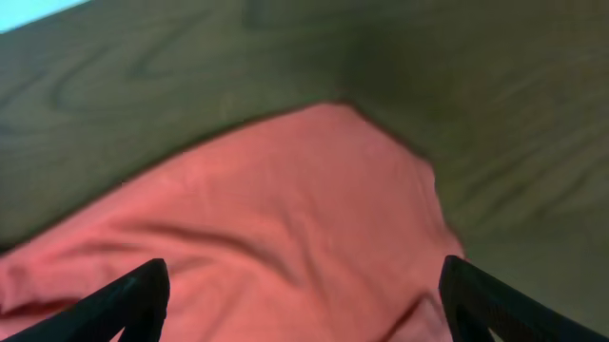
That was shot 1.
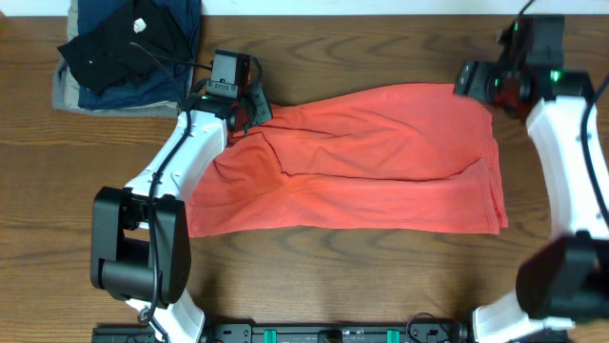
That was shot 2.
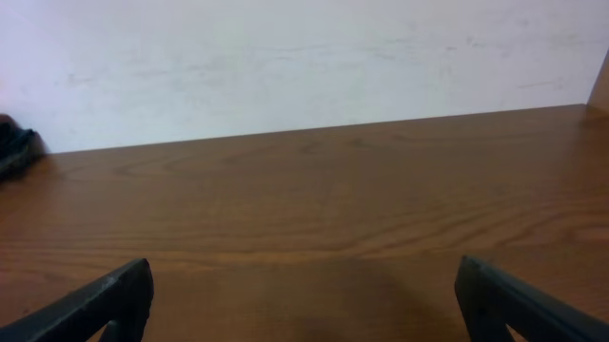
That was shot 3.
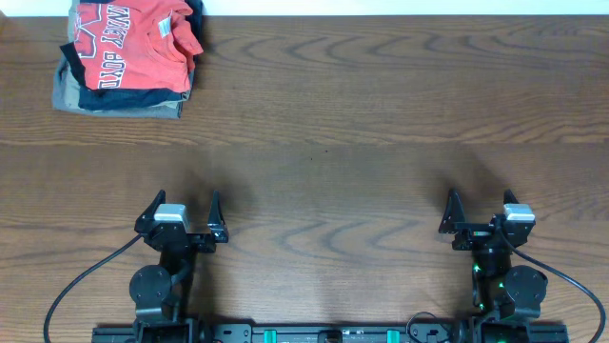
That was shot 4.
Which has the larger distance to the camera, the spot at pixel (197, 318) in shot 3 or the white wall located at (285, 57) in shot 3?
the white wall located at (285, 57) in shot 3
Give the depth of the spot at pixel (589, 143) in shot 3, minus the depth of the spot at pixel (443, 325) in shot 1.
8.3 inches
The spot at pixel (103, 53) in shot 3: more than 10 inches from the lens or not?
yes
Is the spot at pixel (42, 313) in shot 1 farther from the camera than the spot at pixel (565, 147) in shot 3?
no
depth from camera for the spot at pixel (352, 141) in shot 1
11.4 inches
